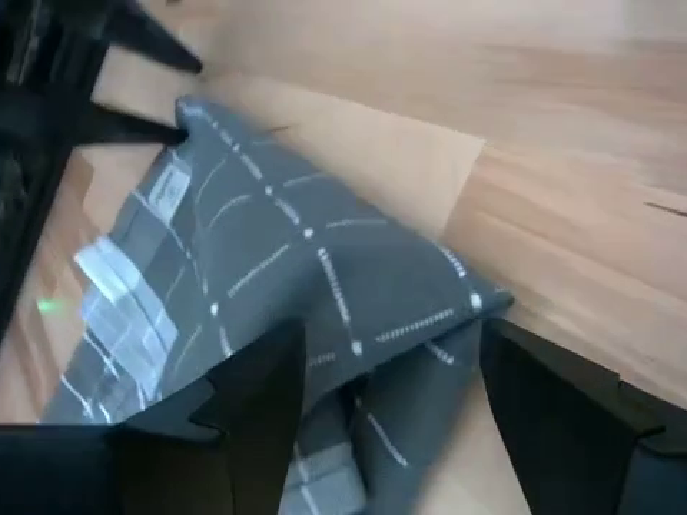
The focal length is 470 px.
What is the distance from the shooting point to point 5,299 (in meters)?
0.444

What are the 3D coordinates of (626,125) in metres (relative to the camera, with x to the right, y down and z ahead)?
(0.074, -0.034, 0.121)

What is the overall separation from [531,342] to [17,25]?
257 millimetres

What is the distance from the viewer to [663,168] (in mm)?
113

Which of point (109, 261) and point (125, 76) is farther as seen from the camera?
point (125, 76)

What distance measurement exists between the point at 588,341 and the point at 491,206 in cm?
4.7

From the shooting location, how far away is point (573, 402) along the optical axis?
6.9cm

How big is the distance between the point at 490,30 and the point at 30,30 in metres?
0.211

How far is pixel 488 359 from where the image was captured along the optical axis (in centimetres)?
10.0

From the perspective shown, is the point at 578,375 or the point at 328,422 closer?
the point at 578,375

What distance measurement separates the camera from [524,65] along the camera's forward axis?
14.4 cm

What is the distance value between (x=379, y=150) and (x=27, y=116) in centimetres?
16.1

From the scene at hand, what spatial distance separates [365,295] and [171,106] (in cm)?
24.2

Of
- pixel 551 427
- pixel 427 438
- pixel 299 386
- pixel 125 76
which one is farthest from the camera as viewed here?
pixel 125 76

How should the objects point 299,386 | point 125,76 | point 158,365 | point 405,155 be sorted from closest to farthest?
point 299,386
point 405,155
point 158,365
point 125,76

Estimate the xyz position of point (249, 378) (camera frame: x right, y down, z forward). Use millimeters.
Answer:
(-15, 19, 74)

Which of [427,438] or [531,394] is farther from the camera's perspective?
[427,438]

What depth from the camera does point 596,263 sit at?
0.118 m

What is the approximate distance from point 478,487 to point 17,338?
0.454m

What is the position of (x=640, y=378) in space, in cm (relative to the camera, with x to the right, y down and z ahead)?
(6.8, 2.8, 10.6)

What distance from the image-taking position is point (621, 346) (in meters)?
0.110

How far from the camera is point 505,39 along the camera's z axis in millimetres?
151

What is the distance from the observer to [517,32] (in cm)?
14.9
